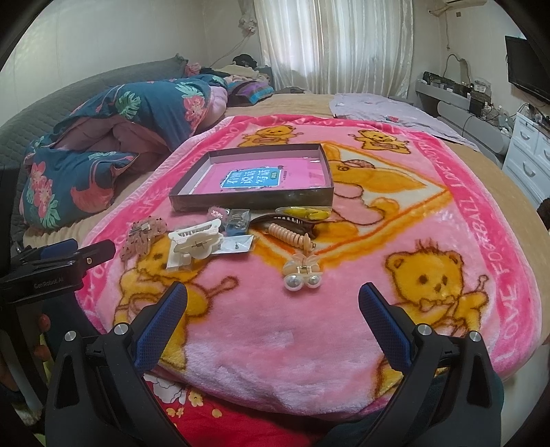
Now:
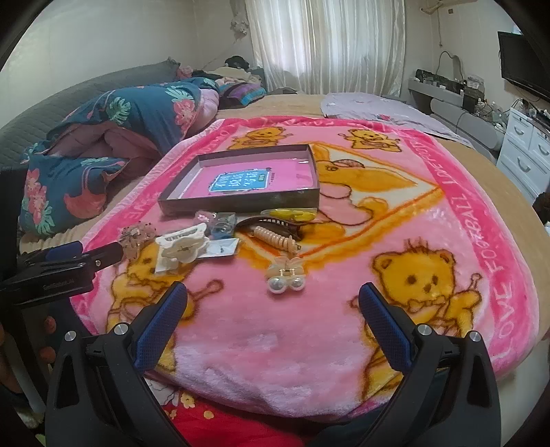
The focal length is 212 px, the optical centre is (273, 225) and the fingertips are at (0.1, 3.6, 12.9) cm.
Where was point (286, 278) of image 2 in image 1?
[303, 275]
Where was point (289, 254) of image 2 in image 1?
[304, 251]
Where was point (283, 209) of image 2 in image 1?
[298, 207]
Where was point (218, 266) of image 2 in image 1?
[233, 263]
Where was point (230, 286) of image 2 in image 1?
[246, 283]
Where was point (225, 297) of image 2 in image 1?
[241, 294]
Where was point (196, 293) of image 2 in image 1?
[211, 289]
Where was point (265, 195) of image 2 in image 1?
[279, 192]
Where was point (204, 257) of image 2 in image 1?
[218, 253]
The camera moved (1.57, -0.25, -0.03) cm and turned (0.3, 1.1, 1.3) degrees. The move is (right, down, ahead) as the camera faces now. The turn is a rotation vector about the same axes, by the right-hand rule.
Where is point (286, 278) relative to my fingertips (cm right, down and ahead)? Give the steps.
Same point in image 1: (303, 275)
Lens distortion: small
With the camera's turn undone = (303, 275) rotated by (-0.3, -1.1, -1.3) degrees = (300, 275)
Parallax in x = 300 − 286 = 14 px
Pixels from centre = 300 − 273 = 27 px
Depth = (focal length × move right − pixels from centre × move ahead) / parallax = (212 × 1.57 − 27 × (-0.03)) / 14 = (332.84 − (-0.81)) / 14 = 333.65 / 14 = 23.8 cm
Right of the camera = (x − centre x) × depth / focal length = (286 − 273) × 23.8 / 212 = 1.5 cm
Down from the camera = (y − centre y) × depth / focal length = (278 − 225) × 23.8 / 212 = 6.0 cm
Offset = (right, down, depth) − fingertips = (1.5, 6.0, 23.8) − (0.1, 3.6, 12.9) = (1.4, 2.4, 10.9) cm
Between the fingers? no
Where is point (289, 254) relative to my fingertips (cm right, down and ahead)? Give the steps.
Same point in image 1: (304, 251)
Lens distortion: too large to triangulate
Depth by eye ≈ 27.9 cm
Right of the camera = (x − centre x) × depth / focal length = (289 − 273) × 27.9 / 212 = 2.1 cm
Down from the camera = (y − centre y) × depth / focal length = (254 − 225) × 27.9 / 212 = 3.8 cm
Offset = (right, down, depth) − fingertips = (2.1, 3.8, 27.9) − (0.1, 3.6, 12.9) = (2.0, 0.2, 15.0) cm
Between the fingers? no
